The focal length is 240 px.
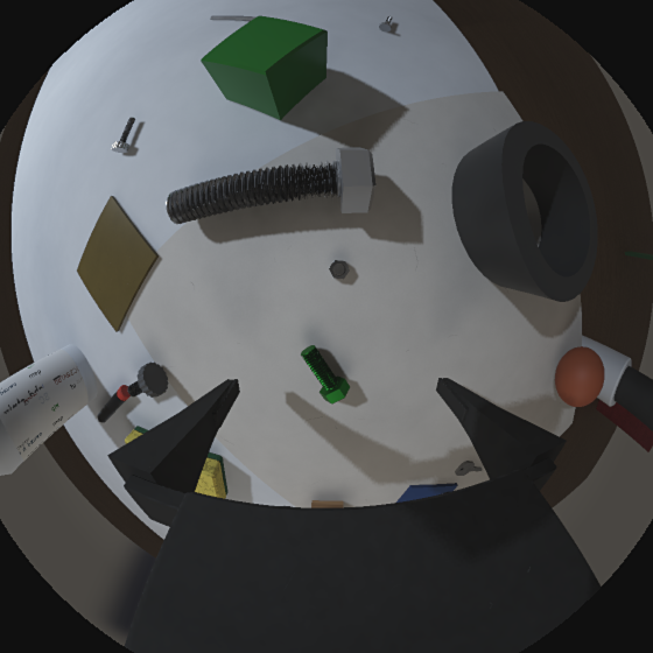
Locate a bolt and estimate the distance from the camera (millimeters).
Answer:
[325,376], 131 millimeters

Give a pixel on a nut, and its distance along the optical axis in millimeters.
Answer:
(345, 272), 122 millimeters

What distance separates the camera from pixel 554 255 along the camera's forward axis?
0.103 metres

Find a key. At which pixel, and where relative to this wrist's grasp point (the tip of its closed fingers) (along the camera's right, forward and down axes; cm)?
[465,468], offset (13.0, 5.7, 10.8)

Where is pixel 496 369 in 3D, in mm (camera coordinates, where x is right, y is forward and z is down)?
(131, 147, 33)

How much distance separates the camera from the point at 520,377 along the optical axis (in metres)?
0.151

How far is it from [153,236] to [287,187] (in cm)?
9.7

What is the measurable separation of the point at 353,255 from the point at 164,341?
13.6cm

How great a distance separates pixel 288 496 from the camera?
0.181m

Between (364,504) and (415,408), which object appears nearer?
(415,408)

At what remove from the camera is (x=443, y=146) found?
10.4 cm

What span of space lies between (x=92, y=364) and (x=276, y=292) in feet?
0.656

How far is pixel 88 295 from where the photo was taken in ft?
0.406

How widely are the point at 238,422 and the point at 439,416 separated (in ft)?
0.493

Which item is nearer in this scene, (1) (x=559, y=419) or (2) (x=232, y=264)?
(2) (x=232, y=264)

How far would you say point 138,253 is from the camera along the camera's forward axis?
115 mm

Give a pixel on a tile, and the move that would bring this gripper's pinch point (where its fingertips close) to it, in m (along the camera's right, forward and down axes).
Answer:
[116, 262], offset (-0.157, -0.003, -0.077)

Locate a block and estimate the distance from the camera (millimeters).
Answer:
(273, 79), 63 millimeters

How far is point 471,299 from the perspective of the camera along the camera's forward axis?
0.132 metres

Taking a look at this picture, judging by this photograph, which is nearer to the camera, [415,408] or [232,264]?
[232,264]

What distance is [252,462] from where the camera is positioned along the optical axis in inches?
6.56

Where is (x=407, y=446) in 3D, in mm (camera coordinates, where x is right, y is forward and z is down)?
(65, 164, 95)
